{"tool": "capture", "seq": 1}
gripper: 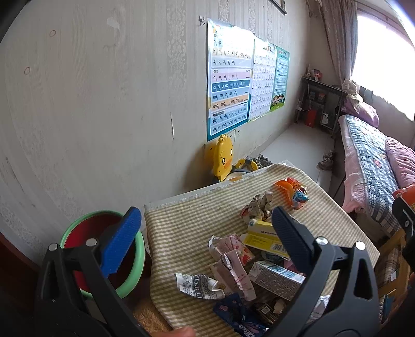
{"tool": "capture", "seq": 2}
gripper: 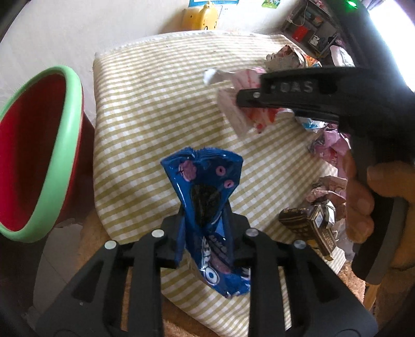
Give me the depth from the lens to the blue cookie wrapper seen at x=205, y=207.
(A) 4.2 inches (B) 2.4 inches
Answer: (A) 4.2 inches
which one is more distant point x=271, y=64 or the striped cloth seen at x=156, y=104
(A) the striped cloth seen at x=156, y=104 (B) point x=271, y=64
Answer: (B) point x=271, y=64
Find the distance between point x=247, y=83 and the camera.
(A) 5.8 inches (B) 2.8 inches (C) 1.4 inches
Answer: (A) 5.8 inches
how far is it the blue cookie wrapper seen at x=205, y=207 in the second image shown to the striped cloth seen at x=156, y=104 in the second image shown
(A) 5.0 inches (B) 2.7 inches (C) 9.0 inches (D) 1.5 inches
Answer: (A) 5.0 inches
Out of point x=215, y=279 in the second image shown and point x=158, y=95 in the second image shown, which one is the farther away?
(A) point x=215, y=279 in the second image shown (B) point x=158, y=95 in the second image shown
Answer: (B) point x=158, y=95 in the second image shown
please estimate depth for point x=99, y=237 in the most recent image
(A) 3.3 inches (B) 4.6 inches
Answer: (B) 4.6 inches
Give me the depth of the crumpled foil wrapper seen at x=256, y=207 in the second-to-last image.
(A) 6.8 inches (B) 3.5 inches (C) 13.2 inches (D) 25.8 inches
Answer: (C) 13.2 inches
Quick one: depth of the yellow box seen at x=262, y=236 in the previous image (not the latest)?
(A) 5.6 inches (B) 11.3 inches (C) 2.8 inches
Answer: (B) 11.3 inches
